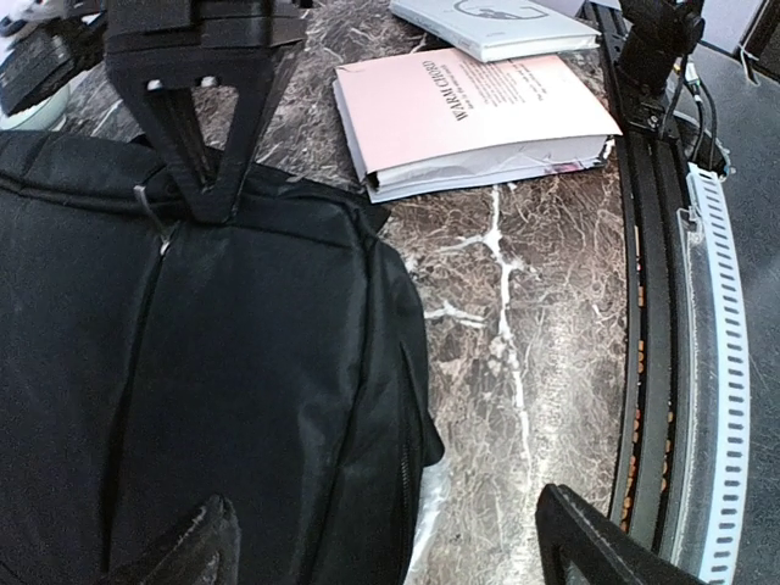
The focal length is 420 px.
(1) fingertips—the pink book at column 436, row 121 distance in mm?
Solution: 281 millimeters, roughly.
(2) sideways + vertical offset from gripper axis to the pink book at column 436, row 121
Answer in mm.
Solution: Shift 40 millimeters right and 86 millimeters up.
